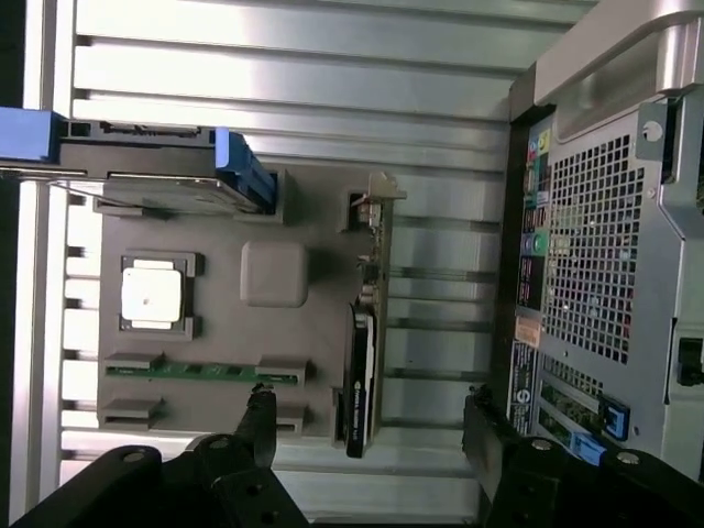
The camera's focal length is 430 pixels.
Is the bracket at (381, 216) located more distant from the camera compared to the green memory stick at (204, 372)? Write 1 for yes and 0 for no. 0
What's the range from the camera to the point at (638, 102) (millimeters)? 200 mm
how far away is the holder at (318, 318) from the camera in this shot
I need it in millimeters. 333 mm
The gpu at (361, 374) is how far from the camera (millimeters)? 258 mm
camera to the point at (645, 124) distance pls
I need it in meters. 0.183 m
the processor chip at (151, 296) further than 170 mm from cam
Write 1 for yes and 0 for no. 1
